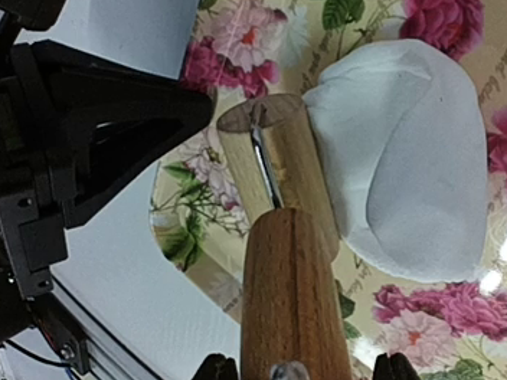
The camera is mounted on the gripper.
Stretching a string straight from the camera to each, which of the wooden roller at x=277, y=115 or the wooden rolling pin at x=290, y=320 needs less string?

the wooden rolling pin

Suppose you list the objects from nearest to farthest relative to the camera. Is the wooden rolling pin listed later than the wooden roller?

no

